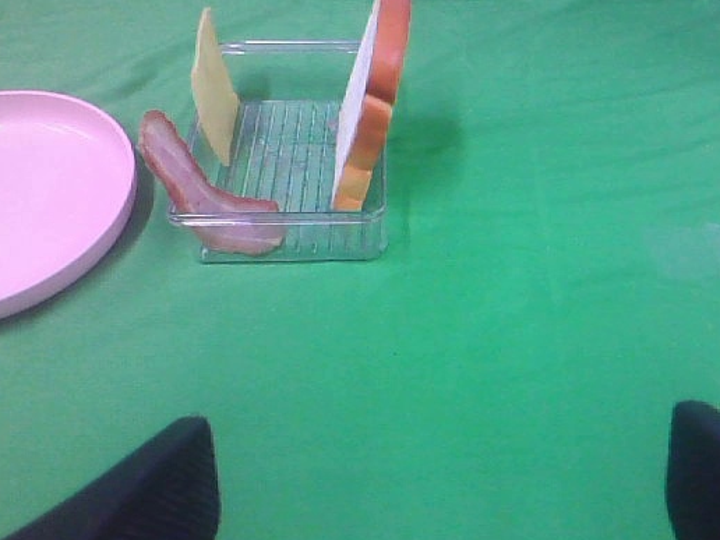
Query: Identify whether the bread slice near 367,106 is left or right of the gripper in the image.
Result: left
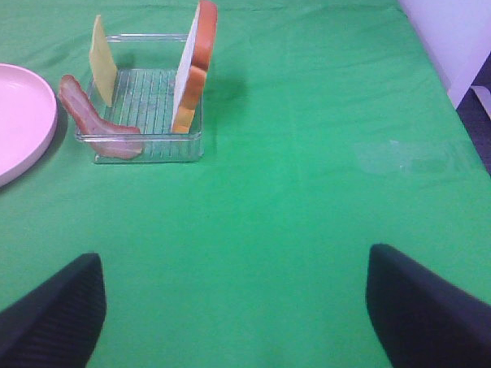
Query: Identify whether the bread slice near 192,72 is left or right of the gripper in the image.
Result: left
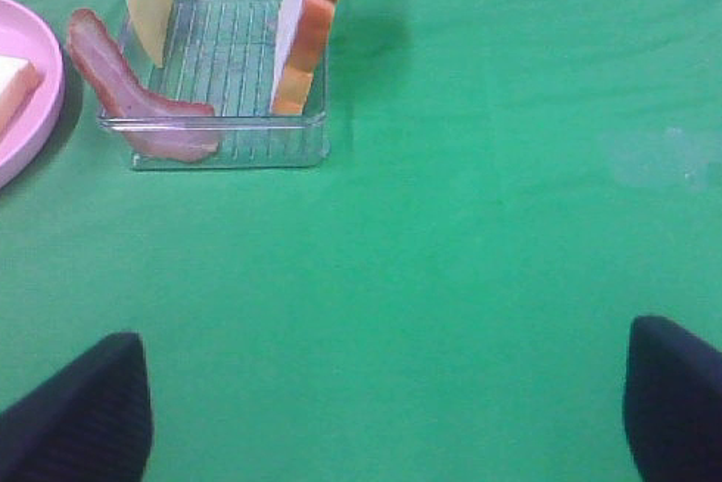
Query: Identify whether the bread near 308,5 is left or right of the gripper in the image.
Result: left
